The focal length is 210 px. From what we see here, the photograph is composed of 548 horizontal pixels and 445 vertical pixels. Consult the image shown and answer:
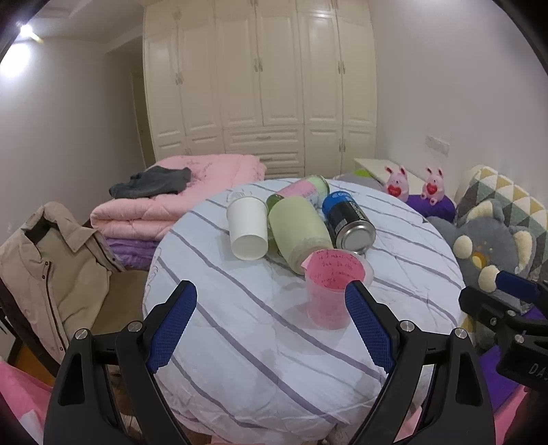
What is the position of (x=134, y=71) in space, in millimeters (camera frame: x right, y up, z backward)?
(-2332, 2647, -2333)

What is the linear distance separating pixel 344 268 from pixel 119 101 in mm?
3751

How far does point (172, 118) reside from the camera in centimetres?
179.7

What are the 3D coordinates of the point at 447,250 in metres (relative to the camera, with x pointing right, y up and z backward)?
(0.333, -0.047, -0.288)

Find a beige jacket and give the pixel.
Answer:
[44, 270]

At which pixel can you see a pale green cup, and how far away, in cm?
(299, 232), 26.7 cm

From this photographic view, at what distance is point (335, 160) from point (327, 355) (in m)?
2.147

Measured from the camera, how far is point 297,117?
72.57 inches

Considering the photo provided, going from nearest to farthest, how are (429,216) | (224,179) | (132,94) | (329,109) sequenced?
(429,216) → (224,179) → (329,109) → (132,94)

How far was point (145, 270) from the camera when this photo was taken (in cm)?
98.7

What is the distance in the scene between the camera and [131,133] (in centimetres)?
275.0

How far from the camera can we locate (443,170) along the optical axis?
1025 millimetres

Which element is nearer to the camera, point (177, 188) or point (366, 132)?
point (177, 188)

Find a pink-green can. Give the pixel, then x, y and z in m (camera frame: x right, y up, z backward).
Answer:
(301, 188), at (0.059, 0.068, -0.385)

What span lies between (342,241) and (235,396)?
9.47 inches

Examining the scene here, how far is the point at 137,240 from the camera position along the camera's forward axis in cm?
94.4

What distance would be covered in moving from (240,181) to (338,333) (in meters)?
1.055

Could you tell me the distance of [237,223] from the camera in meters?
0.309

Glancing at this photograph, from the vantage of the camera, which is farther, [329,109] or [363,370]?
[329,109]

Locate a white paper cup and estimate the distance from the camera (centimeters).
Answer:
(246, 227), 29.7 centimeters

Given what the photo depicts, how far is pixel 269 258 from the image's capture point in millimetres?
313

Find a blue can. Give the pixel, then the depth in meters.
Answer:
[349,219], 0.289 meters
